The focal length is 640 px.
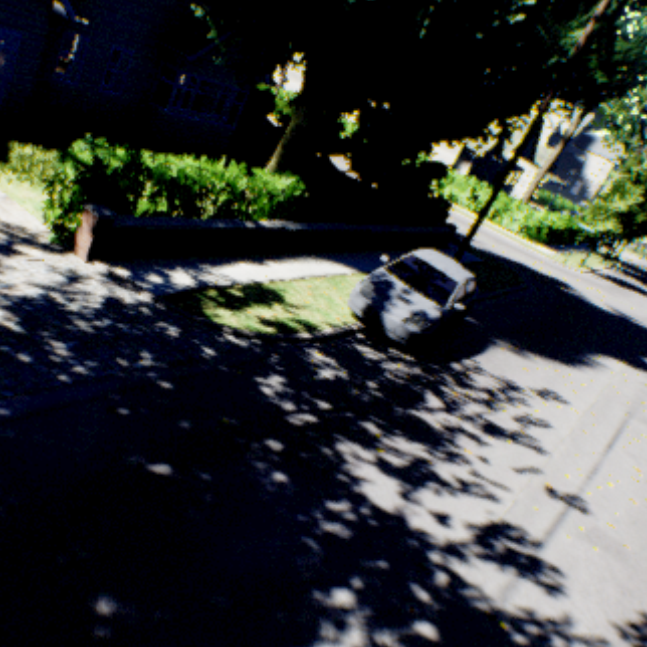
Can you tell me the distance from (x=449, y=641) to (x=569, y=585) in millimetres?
2832

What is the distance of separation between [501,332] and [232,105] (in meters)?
16.8

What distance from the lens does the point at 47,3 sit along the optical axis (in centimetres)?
1724

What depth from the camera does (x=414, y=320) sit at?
14.1 meters

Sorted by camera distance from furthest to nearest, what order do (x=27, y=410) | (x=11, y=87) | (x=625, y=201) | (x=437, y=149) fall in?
(x=437, y=149)
(x=625, y=201)
(x=11, y=87)
(x=27, y=410)

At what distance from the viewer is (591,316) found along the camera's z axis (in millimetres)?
27916

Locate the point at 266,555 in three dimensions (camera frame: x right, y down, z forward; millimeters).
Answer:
(-636, 2450, 6692)

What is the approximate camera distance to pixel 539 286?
2924cm

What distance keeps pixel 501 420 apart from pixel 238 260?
6521mm

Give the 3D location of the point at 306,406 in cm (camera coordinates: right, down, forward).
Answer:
(-33, 131, 1005)

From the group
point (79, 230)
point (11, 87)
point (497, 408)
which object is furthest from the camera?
point (11, 87)

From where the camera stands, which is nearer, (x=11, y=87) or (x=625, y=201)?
(x=11, y=87)

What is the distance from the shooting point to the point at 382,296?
14.1 meters

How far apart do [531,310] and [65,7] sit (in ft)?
58.9

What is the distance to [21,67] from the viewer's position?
17.5 m

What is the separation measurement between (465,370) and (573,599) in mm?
6773

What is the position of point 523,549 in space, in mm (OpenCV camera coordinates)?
(2639, 3105, 9280)

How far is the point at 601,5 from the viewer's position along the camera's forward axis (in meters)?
17.0

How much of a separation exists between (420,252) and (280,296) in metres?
4.05

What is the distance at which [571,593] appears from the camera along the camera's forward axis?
8856mm

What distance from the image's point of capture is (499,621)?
7.59 m

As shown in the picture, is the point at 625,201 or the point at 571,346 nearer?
the point at 571,346
